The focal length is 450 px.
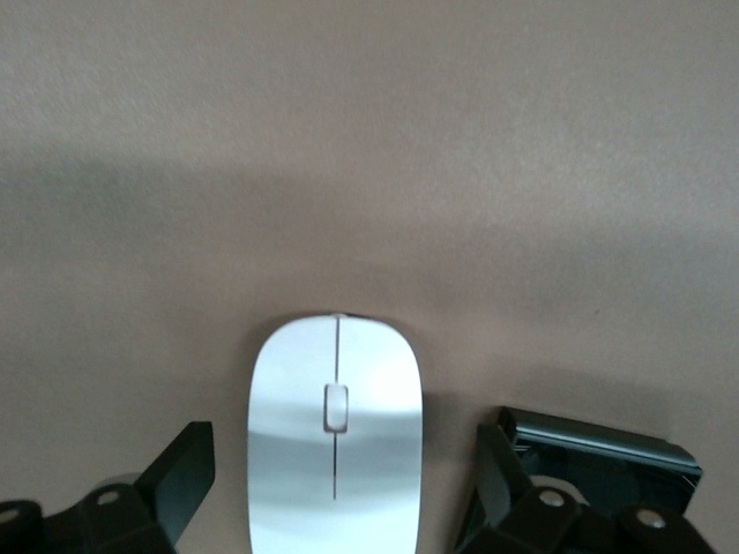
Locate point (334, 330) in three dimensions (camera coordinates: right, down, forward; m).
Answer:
(-0.012, 0.015, 0.142)

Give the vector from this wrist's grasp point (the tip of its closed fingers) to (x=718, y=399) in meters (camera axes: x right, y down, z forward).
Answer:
(0.139, -0.018, 0.001)

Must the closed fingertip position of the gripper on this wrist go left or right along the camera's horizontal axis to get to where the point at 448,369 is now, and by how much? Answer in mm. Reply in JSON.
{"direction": "right", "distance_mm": 37}

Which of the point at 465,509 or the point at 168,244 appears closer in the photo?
the point at 168,244

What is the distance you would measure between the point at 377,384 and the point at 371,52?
0.339ft

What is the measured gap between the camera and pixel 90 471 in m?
0.162

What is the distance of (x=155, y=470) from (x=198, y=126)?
10.2 cm

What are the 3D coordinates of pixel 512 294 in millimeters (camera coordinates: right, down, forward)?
(48, 4, 155)

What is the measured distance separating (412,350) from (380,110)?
0.081 m

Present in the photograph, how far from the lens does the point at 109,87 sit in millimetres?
138

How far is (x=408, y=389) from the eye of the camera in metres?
0.141

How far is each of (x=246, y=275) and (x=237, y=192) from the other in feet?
0.090

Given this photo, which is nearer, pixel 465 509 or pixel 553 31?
pixel 553 31

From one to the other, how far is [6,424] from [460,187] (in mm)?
179

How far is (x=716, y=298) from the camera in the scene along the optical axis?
0.158m

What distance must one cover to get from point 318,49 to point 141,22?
54 millimetres

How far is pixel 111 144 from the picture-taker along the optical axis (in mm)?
141

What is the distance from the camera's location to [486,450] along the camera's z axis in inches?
5.45

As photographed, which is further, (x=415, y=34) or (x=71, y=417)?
(x=71, y=417)

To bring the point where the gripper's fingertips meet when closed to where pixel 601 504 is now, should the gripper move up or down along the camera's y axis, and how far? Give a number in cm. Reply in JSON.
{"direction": "down", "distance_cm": 1.9}

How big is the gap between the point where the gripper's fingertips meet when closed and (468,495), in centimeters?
5.1

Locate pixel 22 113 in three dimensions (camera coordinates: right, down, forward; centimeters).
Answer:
(-10.9, -5.2, 13.8)

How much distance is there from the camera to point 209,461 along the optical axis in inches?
5.85

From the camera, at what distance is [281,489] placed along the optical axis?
0.143 metres

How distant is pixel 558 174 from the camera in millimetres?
147
